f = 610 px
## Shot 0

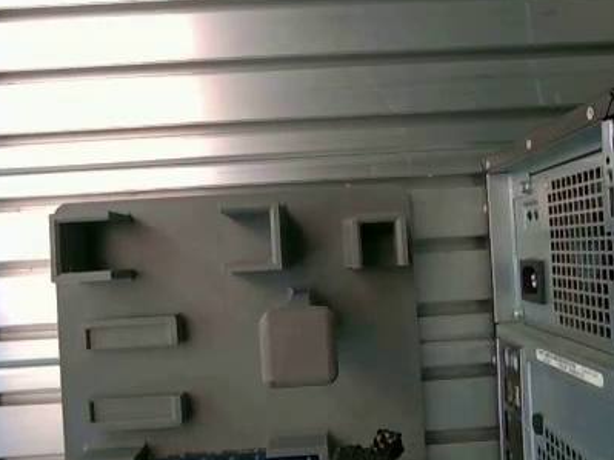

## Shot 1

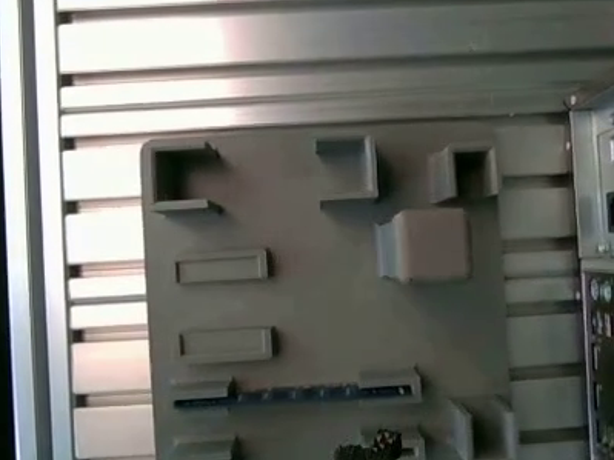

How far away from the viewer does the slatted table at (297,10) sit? approximately 38.7 centimeters
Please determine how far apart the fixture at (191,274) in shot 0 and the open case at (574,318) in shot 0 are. approximately 21.7 centimeters
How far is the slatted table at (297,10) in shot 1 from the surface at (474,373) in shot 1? approximately 25.2 centimeters
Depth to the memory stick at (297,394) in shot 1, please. approximately 35.6 centimeters
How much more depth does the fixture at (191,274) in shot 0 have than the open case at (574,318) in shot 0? approximately 8.9 centimeters
